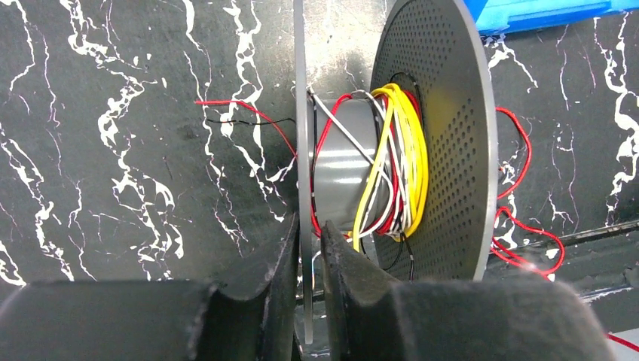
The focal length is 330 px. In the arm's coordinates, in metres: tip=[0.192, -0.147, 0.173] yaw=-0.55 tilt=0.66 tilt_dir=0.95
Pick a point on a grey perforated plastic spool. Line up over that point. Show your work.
Grey perforated plastic spool: at (431, 49)
Going straight down, the gripper lands at: (301, 166)
Error right in the picture ≈ 0.057 m
Error up in the picture ≈ 0.079 m
Picture right, in the arm's axes = (cos(yaw), sin(yaw)) = (cos(-0.55), sin(-0.55)) = (0.853, -0.523)
Picture up, in the arm's axes = (-sin(yaw), cos(yaw)) = (0.523, 0.853)
Move = error right · picture right + error up · picture up = 0.057 · (0.853, -0.523) + 0.079 · (0.523, 0.853) = (0.090, 0.038) m
Target = tip + move = (0.192, -0.147) + (0.090, 0.038) = (0.282, -0.109) m
Distance to move = √(0.090² + 0.038²) = 0.098 m
Already lined up (within 0.02 m)? 0.098 ≥ 0.02, so no
